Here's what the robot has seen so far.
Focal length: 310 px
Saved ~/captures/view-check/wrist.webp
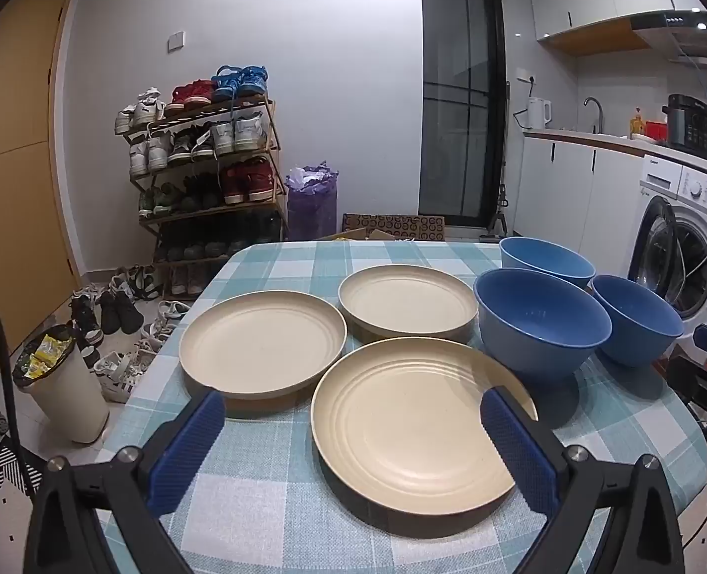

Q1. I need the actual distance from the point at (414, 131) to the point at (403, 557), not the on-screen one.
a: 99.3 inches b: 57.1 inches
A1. b: 57.1 inches

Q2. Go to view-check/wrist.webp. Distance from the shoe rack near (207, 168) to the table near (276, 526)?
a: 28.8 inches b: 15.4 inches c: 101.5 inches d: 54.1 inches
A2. d: 54.1 inches

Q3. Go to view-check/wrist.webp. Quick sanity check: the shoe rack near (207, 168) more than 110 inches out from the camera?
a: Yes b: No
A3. b: No

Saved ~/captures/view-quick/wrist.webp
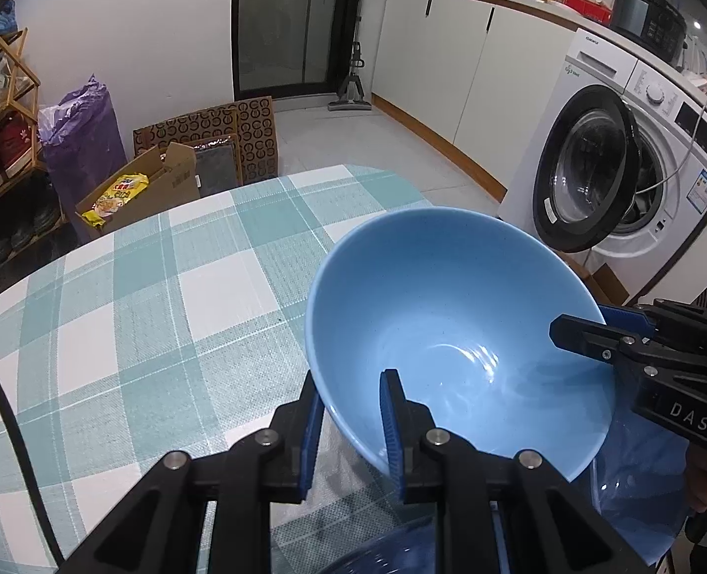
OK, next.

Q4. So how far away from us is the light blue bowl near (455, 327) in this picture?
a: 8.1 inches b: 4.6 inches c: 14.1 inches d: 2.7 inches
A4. a: 8.1 inches

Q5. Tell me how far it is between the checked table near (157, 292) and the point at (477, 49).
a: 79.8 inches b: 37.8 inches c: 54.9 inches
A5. c: 54.9 inches

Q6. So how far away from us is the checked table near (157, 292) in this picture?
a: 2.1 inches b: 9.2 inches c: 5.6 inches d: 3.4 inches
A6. b: 9.2 inches

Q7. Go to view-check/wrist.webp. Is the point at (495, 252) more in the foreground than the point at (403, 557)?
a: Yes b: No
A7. b: No

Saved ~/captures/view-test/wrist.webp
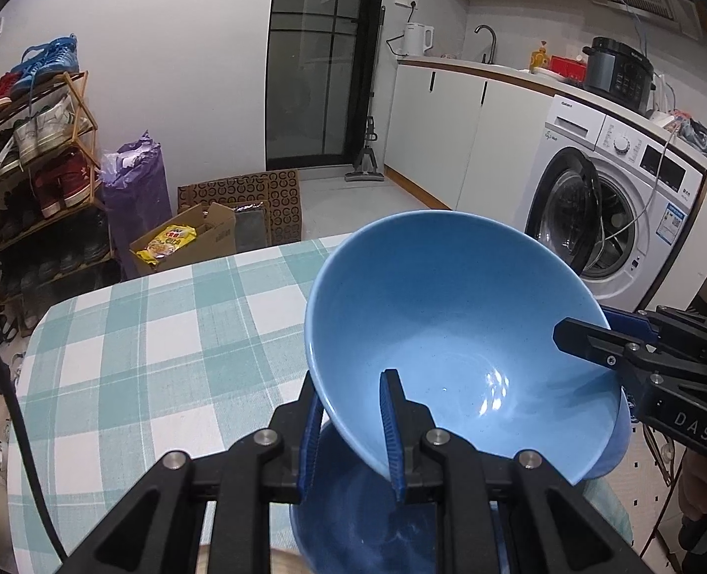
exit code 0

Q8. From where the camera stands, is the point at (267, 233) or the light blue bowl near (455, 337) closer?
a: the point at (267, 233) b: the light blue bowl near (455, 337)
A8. b: the light blue bowl near (455, 337)

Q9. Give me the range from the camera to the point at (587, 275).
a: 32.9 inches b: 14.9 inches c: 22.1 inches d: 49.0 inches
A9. a: 32.9 inches

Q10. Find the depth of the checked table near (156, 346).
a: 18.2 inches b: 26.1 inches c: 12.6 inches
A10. c: 12.6 inches

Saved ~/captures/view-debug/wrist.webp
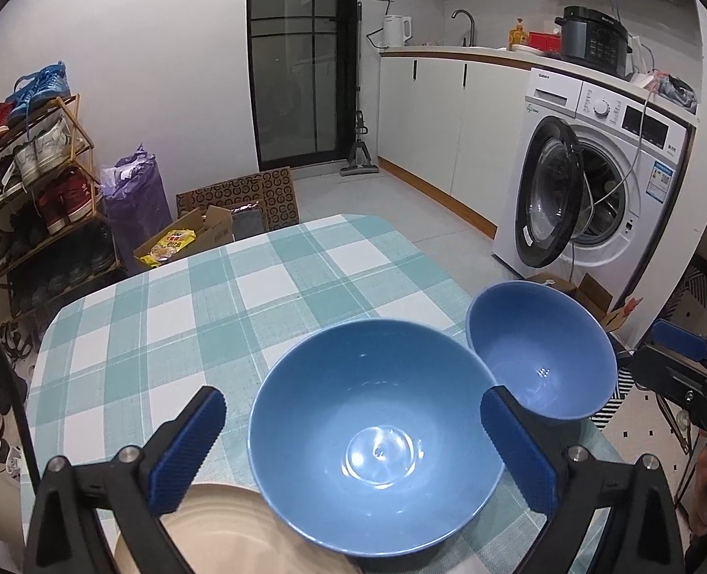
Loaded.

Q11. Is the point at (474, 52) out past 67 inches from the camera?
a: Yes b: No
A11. b: No

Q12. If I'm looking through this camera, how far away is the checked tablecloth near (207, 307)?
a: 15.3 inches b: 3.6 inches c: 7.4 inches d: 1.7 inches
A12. a: 15.3 inches

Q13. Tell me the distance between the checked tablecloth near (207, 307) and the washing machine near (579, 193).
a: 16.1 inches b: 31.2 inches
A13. b: 31.2 inches

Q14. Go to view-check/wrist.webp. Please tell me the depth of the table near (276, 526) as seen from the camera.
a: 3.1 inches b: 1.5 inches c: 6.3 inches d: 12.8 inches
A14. c: 6.3 inches

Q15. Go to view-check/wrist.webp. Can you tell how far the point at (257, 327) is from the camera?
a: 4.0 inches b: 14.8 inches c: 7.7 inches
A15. b: 14.8 inches

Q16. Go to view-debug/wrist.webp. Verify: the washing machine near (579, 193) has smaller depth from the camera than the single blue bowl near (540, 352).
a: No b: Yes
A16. a: No

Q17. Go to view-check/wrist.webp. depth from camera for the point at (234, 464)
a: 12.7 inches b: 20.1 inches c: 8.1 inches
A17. c: 8.1 inches

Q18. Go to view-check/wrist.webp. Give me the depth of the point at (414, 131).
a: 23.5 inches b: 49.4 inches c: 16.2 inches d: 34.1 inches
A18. b: 49.4 inches

